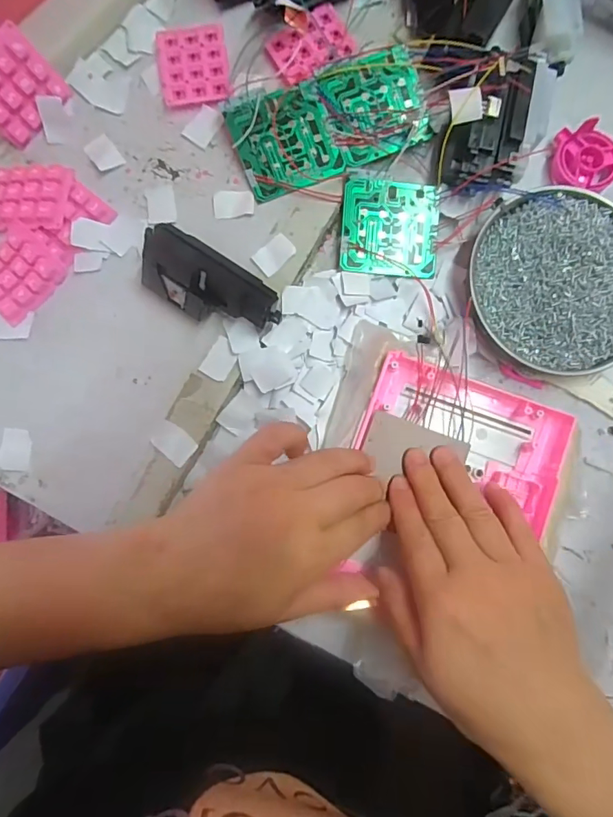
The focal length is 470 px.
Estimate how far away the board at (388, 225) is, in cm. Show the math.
Endpoints: (388, 178), (388, 276)
Physical size ≈ 7.3 cm
Size in pixels = 276 - 178 = 98 px
Distance from the camera = focal length × physical size / size in pixels = 470 × 7.3 / 98 = 35.0 cm
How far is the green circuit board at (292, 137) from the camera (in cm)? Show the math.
Endpoints: (260, 91), (300, 189)
Physical size ≈ 7.7 cm
Size in pixels = √((300 - 260)² + (189 - 91)²) = 106 px
Distance from the camera = focal length × physical size / size in pixels = 470 × 7.7 / 106 = 34.1 cm
